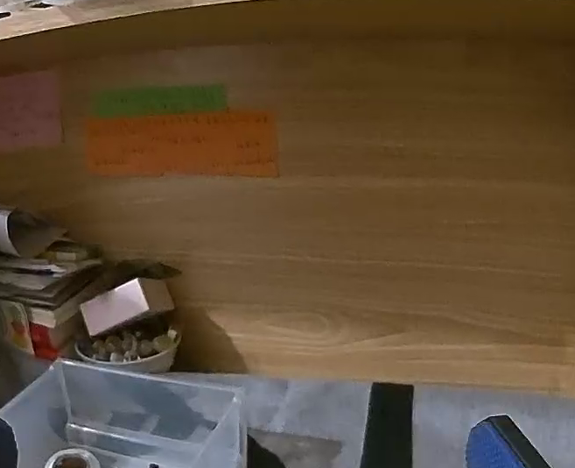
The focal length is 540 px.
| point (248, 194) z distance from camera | 0.526m |
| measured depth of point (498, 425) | 0.099m |
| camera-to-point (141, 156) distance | 0.536m |
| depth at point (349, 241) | 0.518m |
